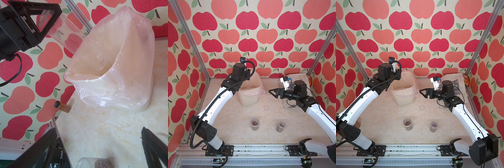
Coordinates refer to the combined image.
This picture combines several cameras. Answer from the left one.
Could you tell me how far to the left or right the plastic liner at (x=115, y=93) is from the fingers in mm? Roughly is fine. Answer in a sentence.
The arm's lateral step to align the jaws with the plastic liner at (x=115, y=93) is 37 mm right.
Determine the axial distance between the fingertips and the plastic liner at (x=115, y=93). (Unit: mm) Roughly is fine. Answer in a sentence.
In the pointing direction, the distance still to close between the jaws and the plastic liner at (x=115, y=93) is 108 mm.
